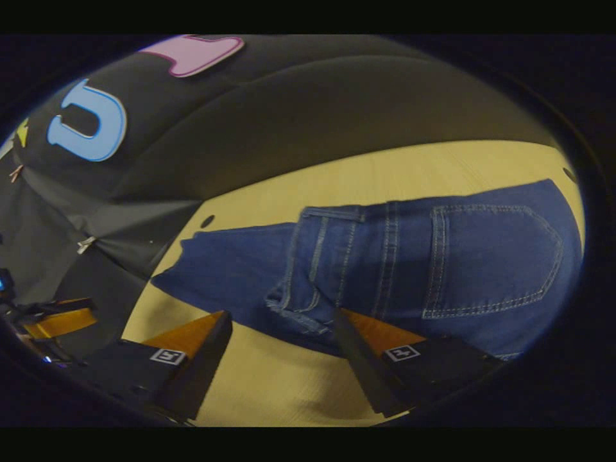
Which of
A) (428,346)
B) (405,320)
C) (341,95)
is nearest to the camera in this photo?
(428,346)

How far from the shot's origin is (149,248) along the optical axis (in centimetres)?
54.8

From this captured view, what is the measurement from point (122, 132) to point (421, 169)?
0.562 meters

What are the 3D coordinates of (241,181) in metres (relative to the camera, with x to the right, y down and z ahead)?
(-0.147, -0.127, 0.434)

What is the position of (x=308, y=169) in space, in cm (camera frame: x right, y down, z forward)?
(0.3, -14.3, 40.6)

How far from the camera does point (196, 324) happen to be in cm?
10.7

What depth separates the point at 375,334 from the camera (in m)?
0.102

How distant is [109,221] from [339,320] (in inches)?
27.28

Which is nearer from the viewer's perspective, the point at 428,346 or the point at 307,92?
the point at 428,346

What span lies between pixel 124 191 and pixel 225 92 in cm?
37.7

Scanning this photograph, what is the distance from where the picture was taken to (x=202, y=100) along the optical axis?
26.4 cm

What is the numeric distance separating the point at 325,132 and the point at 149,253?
0.705 meters

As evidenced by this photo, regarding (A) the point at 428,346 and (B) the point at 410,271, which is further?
(B) the point at 410,271

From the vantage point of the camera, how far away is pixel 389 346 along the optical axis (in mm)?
86

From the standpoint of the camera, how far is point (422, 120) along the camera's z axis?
0.257m

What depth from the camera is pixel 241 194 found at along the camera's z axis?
0.457 m

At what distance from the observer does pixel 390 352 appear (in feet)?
0.247

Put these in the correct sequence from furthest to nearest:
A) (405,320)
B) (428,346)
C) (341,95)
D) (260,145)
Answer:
1. (260,145)
2. (341,95)
3. (405,320)
4. (428,346)

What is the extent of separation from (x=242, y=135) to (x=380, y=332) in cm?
39.2

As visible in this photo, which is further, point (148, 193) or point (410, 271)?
point (148, 193)

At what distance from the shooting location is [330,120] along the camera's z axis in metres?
0.294

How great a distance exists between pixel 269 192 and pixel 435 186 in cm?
31.1

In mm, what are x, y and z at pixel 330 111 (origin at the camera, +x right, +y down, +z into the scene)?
(43, -216, 276)
